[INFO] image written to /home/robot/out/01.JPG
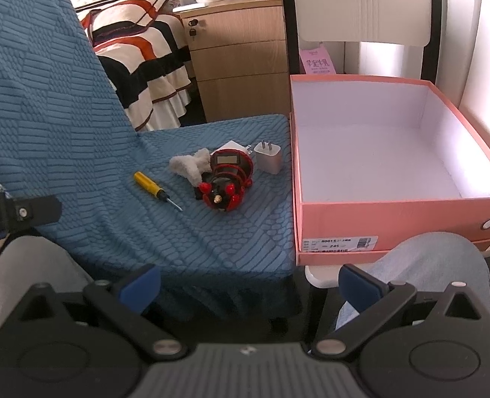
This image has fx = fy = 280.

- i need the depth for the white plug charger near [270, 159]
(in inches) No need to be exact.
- 18 inches
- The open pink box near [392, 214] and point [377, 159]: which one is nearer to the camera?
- the open pink box near [392, 214]
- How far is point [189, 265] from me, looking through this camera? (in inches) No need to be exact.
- 16 inches
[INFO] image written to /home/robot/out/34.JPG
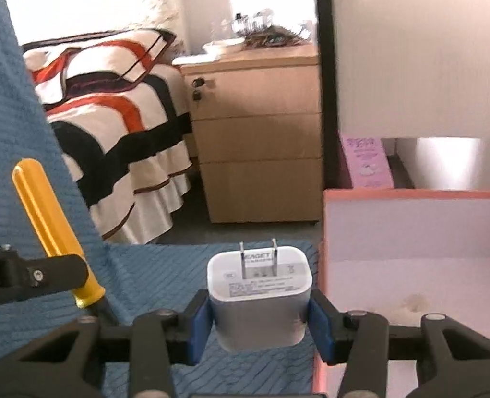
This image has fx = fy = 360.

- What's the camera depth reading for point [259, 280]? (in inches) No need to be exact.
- 5 inches
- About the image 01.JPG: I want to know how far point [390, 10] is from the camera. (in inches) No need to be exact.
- 15 inches
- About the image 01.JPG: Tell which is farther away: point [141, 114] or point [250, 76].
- point [250, 76]
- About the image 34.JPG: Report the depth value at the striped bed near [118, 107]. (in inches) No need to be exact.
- 33 inches
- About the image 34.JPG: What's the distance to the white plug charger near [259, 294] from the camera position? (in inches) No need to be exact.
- 4 inches
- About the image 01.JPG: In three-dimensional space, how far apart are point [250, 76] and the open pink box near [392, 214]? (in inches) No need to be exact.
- 40 inches
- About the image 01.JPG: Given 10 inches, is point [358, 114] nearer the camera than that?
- no
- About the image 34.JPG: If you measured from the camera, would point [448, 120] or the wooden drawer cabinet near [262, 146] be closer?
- point [448, 120]
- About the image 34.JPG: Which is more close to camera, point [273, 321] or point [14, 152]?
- point [273, 321]
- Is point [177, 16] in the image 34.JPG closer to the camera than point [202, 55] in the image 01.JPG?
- no
